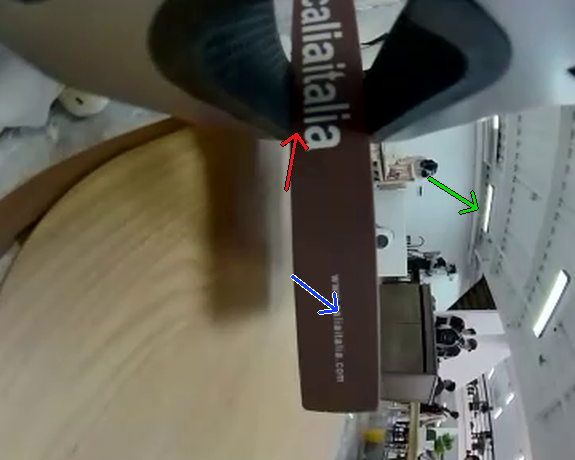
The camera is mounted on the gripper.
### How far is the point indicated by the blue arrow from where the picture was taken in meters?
0.09 m

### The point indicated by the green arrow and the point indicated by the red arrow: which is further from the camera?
the point indicated by the green arrow

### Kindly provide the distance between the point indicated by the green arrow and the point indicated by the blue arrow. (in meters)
5.11 m

